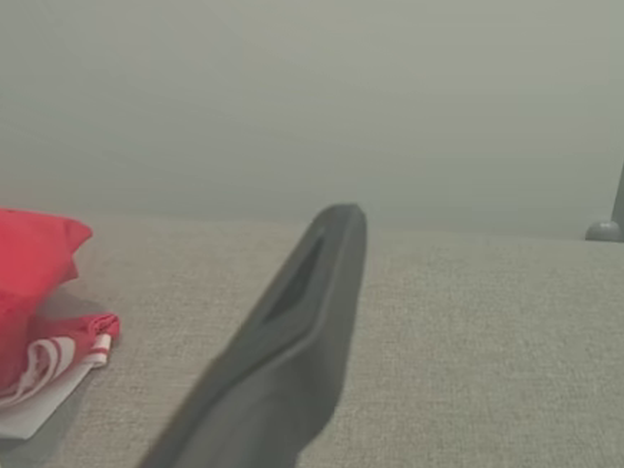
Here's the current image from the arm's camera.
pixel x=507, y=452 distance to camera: 29.6 cm
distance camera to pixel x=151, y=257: 44.2 cm
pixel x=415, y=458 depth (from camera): 29.7 cm
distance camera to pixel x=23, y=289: 28.2 cm
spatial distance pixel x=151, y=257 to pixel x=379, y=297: 13.1 cm
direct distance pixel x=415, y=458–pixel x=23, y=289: 15.5 cm
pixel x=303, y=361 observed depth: 8.6 cm
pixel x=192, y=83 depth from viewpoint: 71.0 cm
